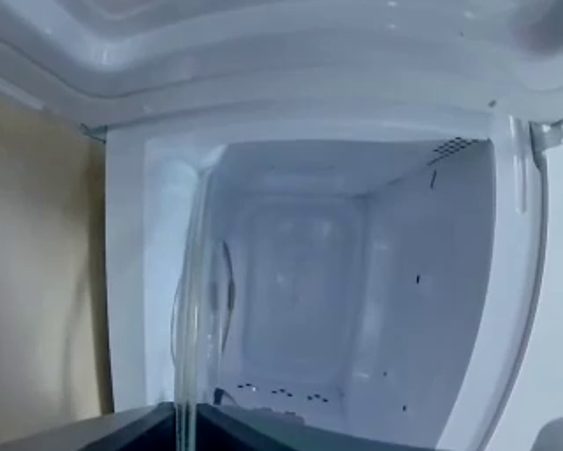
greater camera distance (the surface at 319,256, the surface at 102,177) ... the surface at 319,256
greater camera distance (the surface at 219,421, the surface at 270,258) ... the surface at 270,258
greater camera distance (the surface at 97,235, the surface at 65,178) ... the surface at 97,235
